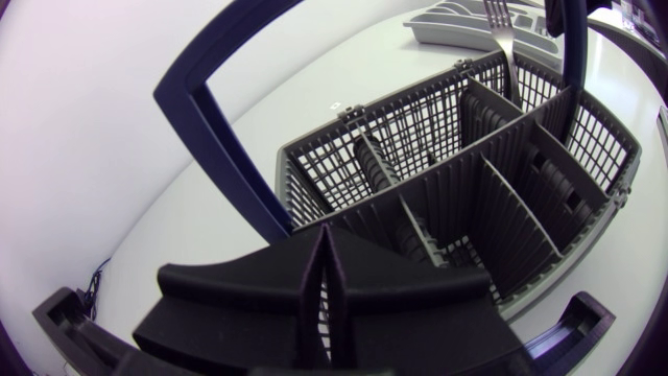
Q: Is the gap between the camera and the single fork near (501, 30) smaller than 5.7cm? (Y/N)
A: N
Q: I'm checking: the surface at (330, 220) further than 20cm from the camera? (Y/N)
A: N
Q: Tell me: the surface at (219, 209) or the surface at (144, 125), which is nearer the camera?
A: the surface at (219, 209)
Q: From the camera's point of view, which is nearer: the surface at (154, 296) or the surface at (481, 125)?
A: the surface at (481, 125)
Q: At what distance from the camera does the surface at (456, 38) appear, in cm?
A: approximately 37.4cm
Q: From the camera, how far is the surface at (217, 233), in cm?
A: approximately 32.0cm
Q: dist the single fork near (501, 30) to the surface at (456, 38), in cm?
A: approximately 30.2cm
